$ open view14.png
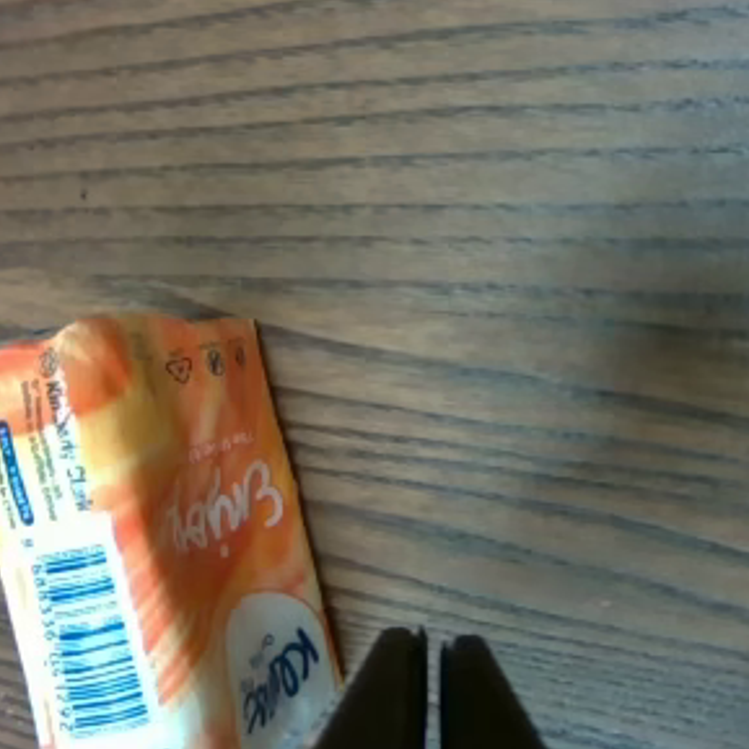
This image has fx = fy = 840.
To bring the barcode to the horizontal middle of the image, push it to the right.
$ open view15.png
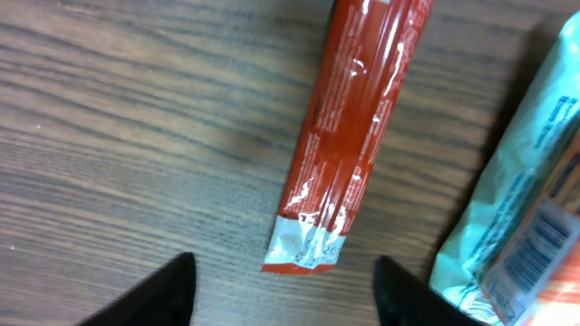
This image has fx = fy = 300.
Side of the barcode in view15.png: right.
